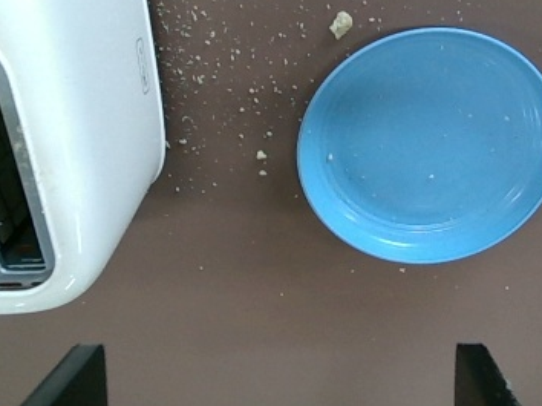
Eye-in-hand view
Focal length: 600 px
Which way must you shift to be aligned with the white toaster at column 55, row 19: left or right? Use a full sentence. The white toaster at column 55, row 19 is positioned to the gripper's left.
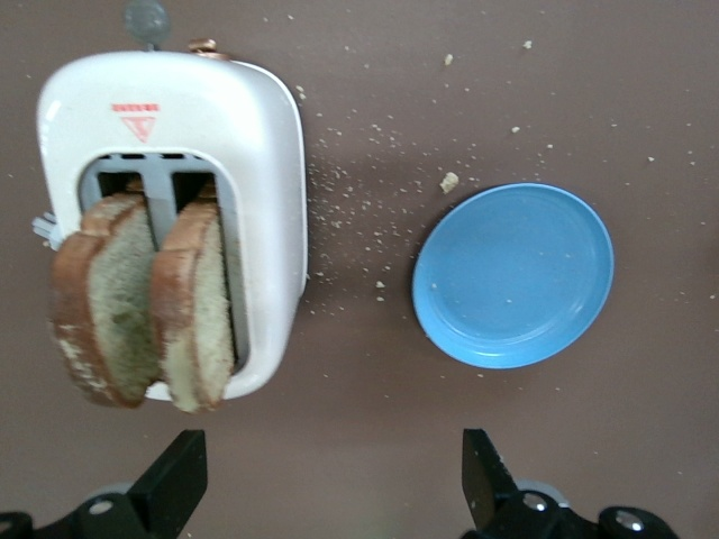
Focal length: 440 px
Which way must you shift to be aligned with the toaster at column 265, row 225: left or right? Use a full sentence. The toaster at column 265, row 225 is positioned to the gripper's left.
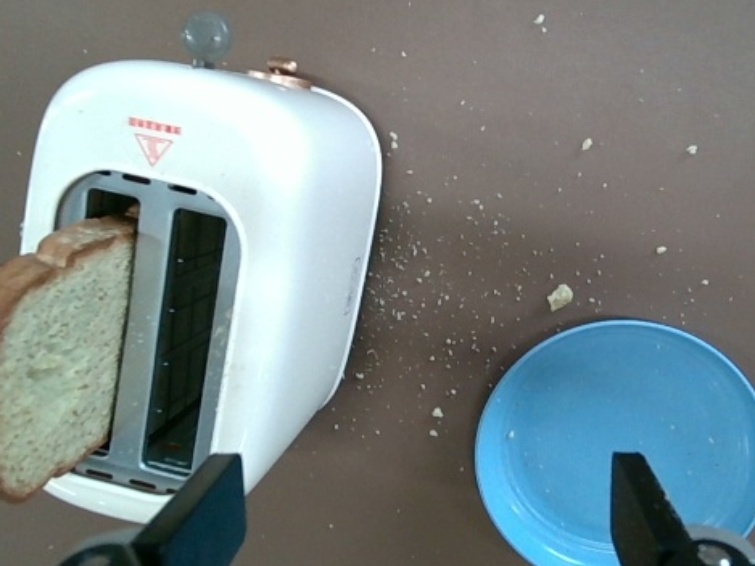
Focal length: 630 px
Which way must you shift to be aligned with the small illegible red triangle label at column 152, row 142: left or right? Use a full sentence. The small illegible red triangle label at column 152, row 142 is positioned to the gripper's left.
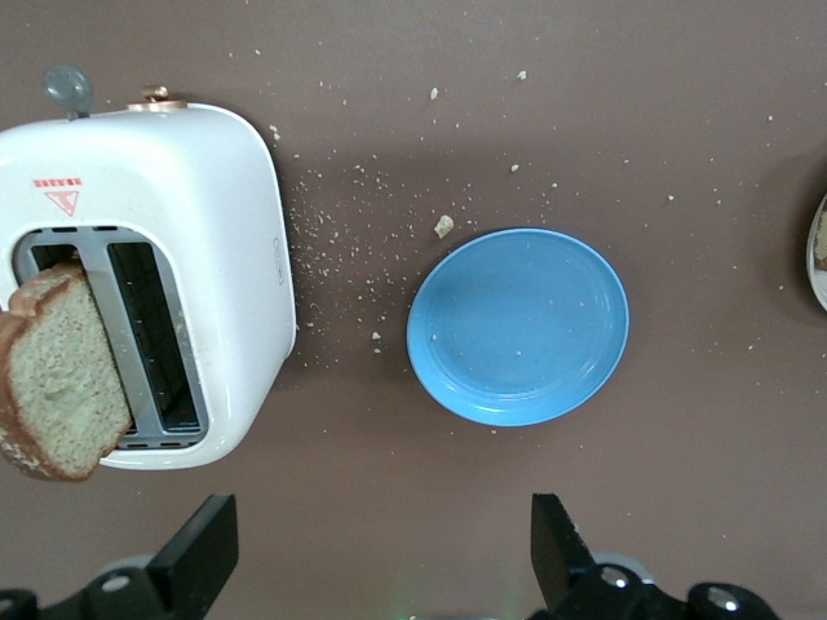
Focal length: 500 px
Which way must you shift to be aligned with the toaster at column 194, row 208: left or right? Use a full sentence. The toaster at column 194, row 208 is positioned to the gripper's left.
